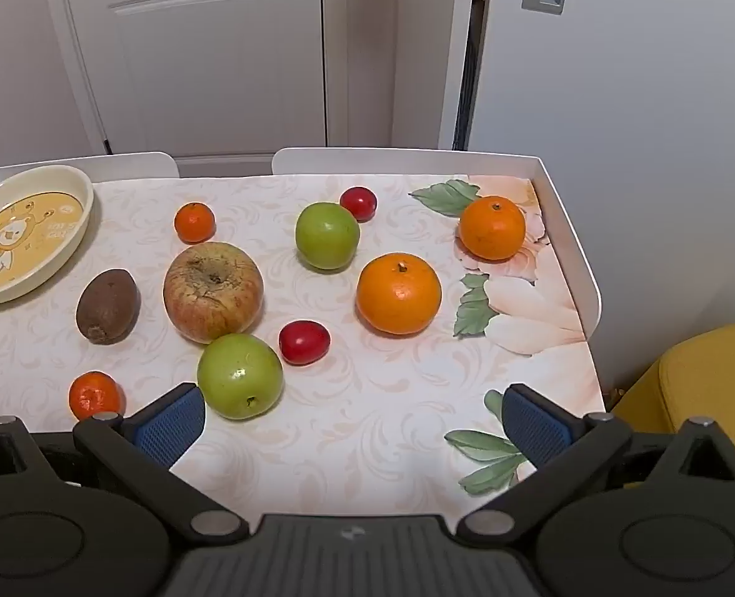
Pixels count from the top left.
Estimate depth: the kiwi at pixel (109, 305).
31.3 cm
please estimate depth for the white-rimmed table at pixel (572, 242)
36.9 cm
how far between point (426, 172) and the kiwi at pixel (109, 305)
32.2 cm
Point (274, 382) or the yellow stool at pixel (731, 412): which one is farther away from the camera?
The yellow stool at pixel (731, 412)
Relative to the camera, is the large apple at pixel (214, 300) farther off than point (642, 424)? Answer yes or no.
No
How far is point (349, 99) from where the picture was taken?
127.8 cm
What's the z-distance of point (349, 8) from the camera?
105.8 cm
